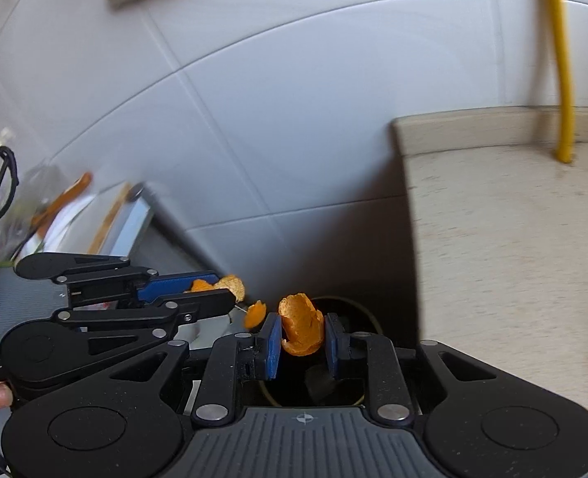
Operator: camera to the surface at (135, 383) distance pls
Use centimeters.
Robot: Somewhere near 6.1 cm.
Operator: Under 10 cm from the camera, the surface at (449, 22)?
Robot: no
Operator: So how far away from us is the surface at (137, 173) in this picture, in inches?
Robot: Depth: 16.7 in.
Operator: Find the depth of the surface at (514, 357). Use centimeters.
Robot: It's roughly 15.5 cm from the lens.
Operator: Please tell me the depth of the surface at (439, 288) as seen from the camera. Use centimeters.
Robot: That's 21.0 cm.
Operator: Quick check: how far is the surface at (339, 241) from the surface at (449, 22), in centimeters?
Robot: Straight line: 34.3 cm.
